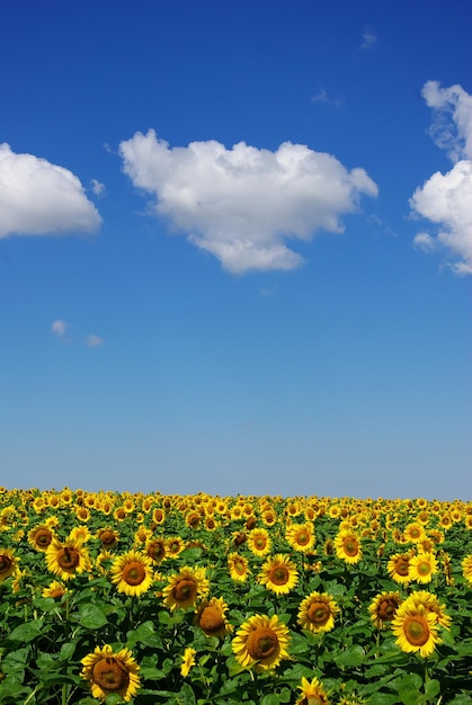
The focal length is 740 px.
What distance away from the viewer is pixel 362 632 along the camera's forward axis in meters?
7.81

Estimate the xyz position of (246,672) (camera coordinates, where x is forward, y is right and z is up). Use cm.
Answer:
(644, 9, -277)

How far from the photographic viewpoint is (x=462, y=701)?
5.82 m

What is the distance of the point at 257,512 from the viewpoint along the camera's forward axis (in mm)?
18734

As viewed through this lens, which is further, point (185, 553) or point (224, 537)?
point (224, 537)

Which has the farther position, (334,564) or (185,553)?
(334,564)

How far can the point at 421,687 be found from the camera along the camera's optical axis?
19.1 ft

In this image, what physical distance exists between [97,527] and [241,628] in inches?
415

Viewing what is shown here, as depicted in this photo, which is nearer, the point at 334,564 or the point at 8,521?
the point at 334,564

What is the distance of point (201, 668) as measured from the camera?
246 inches

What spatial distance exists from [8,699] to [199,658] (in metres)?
1.72

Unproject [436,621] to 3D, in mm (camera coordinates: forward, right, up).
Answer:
(6180, 1664, -2230)

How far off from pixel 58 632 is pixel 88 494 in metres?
14.2

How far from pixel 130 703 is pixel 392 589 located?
4.63m

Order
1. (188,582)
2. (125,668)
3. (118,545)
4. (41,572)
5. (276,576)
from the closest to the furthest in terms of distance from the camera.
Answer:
(125,668) → (188,582) → (276,576) → (41,572) → (118,545)

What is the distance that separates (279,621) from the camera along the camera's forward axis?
6961 millimetres

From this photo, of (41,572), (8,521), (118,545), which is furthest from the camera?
(8,521)

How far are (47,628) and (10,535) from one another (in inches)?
322

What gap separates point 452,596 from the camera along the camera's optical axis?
9883 millimetres

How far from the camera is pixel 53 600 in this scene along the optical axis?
284 inches

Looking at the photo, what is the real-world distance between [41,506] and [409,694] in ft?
47.8

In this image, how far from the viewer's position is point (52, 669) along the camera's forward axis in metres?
6.05

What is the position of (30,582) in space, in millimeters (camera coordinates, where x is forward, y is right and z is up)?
(9430, -2596, -2917)
